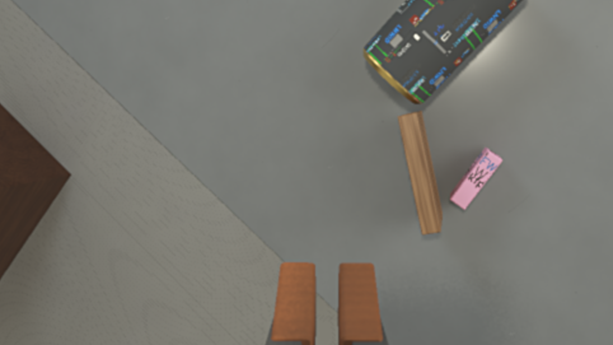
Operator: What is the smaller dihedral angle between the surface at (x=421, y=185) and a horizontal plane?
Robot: 0 degrees
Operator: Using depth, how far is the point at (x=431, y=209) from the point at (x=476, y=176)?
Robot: 5.1 centimeters
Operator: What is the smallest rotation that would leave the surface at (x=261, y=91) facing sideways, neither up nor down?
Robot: 90 degrees
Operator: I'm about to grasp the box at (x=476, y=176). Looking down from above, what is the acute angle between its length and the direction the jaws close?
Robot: 56 degrees
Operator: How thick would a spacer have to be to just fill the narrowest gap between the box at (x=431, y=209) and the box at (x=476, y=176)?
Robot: 1.0 centimeters
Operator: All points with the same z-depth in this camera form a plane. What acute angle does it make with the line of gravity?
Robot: 71 degrees
